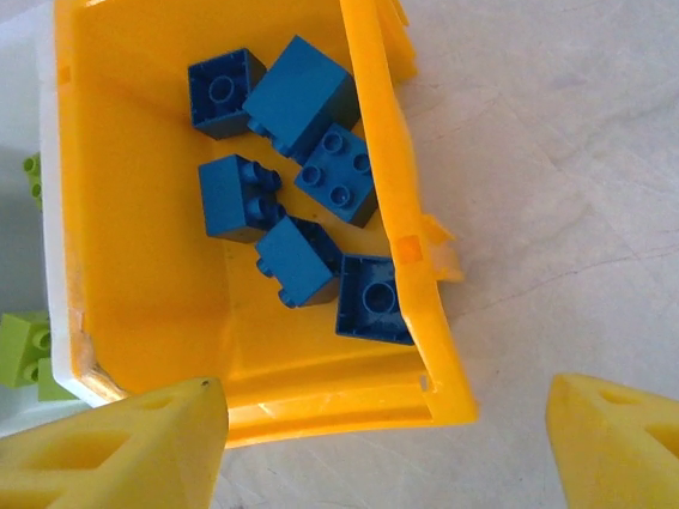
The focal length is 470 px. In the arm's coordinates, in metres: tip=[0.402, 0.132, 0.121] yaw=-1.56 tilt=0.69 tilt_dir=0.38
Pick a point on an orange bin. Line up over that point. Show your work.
Orange bin: at (132, 246)
Where the gripper would land: (430, 369)
Error right in the image: about -0.115 m
Error up in the image: about 0.042 m
Image right, in the arm's axes = (cos(yaw), sin(yaw)) = (cos(-1.56), sin(-1.56)) = (0.011, -1.000)
Image up, in the arm's axes = (-sin(yaw), cos(yaw)) = (1.000, 0.011)
Move = error right * image right + error up * image up = -0.115 * (0.011, -1.000) + 0.042 * (1.000, 0.011) = (0.041, 0.115) m
New position = tip + move = (0.402, 0.132) + (0.041, 0.115) = (0.443, 0.247) m
Length of the move = sqrt(0.041^2 + 0.115^2) = 0.122 m
Lined up already (within 0.02 m)? 0.122 >= 0.02, so no
